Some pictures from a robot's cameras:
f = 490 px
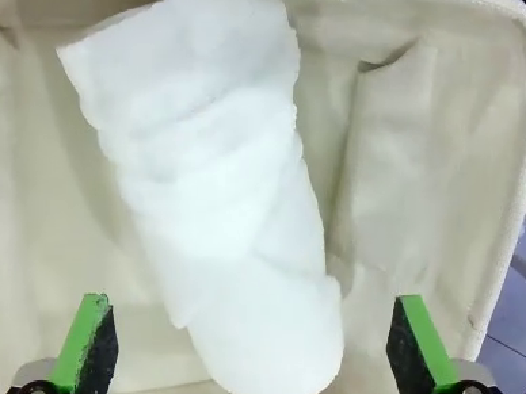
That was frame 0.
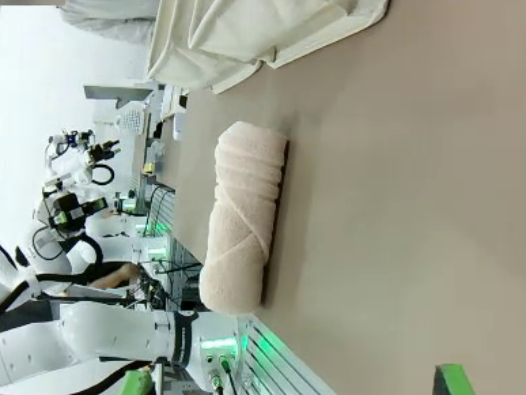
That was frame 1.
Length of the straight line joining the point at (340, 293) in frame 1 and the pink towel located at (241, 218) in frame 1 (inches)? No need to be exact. 7
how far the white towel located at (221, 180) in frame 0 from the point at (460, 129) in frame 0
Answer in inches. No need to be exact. 5
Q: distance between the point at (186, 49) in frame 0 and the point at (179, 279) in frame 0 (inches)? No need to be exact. 4
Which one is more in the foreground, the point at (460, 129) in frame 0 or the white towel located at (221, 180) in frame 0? white towel located at (221, 180) in frame 0
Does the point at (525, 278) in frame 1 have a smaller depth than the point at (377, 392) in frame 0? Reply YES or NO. YES.
